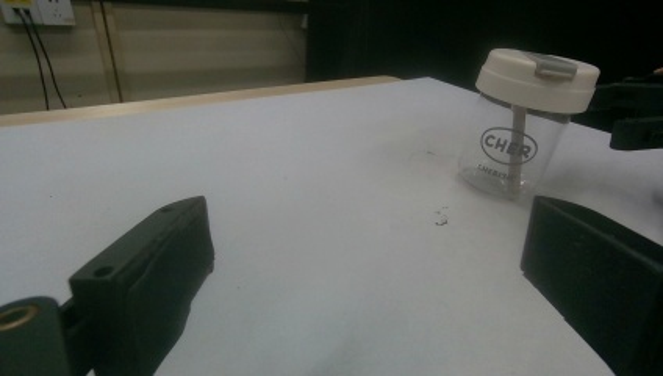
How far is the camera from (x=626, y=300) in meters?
0.063

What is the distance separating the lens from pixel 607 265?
0.066m

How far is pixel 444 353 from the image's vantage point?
16.6cm

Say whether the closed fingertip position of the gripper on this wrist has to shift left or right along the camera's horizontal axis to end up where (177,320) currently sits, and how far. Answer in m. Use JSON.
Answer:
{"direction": "left", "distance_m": 0.042}

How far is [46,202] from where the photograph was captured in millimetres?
229

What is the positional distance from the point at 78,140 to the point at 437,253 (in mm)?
323

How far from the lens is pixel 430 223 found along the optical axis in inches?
10.20

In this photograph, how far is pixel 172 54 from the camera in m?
1.391

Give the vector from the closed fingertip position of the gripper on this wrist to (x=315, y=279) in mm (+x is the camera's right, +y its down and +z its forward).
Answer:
(-19, 45, 83)

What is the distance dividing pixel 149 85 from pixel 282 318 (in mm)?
1491

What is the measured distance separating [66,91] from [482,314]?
1477 millimetres

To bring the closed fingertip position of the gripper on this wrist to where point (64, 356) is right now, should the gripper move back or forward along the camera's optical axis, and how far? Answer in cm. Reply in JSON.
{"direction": "back", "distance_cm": 6.8}

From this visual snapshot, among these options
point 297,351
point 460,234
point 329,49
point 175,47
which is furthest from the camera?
point 329,49

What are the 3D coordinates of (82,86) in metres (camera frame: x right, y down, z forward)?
(-0.896, -0.364, 1.208)

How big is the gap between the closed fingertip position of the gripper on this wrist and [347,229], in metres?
0.129

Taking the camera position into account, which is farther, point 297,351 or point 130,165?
point 130,165

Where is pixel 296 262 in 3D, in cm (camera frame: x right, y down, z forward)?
(-2.1, 4.5, 20.7)

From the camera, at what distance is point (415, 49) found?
1042 mm

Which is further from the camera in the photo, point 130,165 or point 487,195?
point 487,195

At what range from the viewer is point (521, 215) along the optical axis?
0.286 meters

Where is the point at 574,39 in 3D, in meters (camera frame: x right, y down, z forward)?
(0.502, -0.306, 0.695)

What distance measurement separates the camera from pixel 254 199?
0.259 m

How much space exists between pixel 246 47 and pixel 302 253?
1.625m

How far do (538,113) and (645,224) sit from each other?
0.153 m

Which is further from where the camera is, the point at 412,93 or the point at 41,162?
the point at 412,93

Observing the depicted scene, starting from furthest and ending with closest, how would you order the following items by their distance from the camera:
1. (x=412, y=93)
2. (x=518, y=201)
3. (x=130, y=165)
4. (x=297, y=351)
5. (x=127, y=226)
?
1. (x=412, y=93)
2. (x=518, y=201)
3. (x=130, y=165)
4. (x=127, y=226)
5. (x=297, y=351)

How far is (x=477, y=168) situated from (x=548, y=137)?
5.9 centimetres
